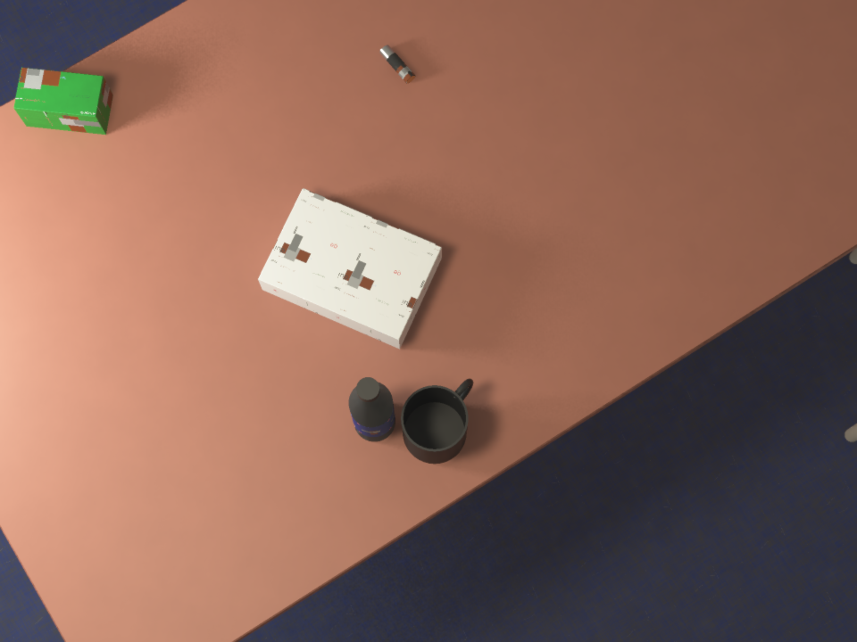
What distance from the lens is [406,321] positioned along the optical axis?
7.056ft

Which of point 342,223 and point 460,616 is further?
point 460,616

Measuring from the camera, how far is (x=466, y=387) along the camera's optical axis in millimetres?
2093

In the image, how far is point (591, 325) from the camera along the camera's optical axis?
2.208 metres

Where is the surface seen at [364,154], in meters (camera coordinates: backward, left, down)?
(-2.275, 0.096, -0.250)

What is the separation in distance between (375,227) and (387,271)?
68 mm

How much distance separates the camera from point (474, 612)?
9.853 feet

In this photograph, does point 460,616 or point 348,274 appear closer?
point 348,274

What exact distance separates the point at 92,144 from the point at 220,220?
9.15 inches

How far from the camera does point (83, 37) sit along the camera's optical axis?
331.4 cm

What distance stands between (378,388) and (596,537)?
3.975 ft

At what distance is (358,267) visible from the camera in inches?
85.47

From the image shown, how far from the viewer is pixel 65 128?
2278 millimetres

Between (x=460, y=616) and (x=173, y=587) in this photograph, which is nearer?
(x=173, y=587)

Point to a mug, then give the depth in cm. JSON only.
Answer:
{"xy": [436, 422], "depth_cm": 216.9}

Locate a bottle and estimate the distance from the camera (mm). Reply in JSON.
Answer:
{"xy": [372, 410], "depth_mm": 2004}

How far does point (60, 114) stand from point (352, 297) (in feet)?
1.682

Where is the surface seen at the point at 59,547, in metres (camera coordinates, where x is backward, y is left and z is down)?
(-2.131, 0.520, 0.319)

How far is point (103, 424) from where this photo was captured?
7.134 ft
